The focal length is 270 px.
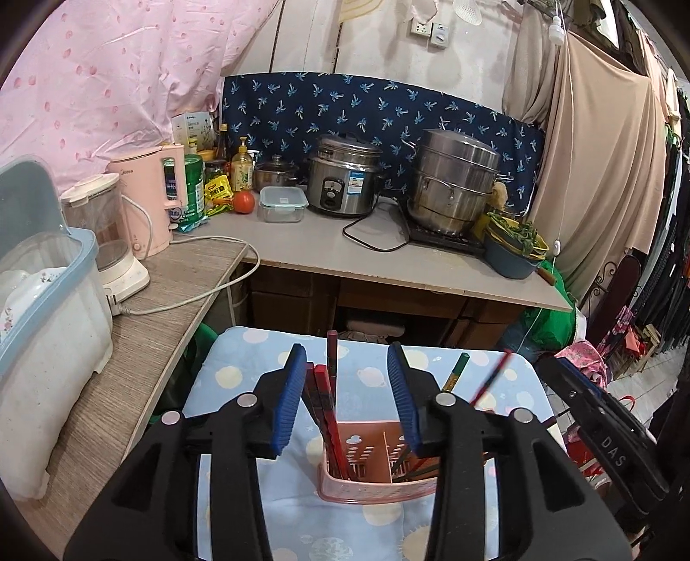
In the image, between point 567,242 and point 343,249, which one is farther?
point 567,242

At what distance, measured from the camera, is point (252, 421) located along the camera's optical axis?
2.78 inches

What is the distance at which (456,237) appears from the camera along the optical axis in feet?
2.68

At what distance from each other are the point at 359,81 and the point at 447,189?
57.7cm

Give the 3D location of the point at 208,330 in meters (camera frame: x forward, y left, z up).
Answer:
(0.652, 0.377, -0.140)

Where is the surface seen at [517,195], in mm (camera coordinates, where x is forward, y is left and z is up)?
(937, -744, 365)

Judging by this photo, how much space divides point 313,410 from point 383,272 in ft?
1.66

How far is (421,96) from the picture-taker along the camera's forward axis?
0.84 metres

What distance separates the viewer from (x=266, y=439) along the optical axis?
0.06 m

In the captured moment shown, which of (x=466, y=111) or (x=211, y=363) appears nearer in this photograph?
(x=211, y=363)

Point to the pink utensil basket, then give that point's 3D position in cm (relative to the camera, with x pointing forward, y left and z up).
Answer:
[374,487], at (18.1, -2.5, -18.3)

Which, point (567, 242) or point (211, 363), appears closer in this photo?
point (211, 363)

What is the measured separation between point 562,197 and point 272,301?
1.25 metres

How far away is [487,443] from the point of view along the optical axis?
0.06 m

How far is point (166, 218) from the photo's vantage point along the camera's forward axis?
1.699 feet

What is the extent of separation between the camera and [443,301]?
815 millimetres

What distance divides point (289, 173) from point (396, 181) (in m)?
0.47

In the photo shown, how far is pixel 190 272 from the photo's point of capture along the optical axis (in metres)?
0.48
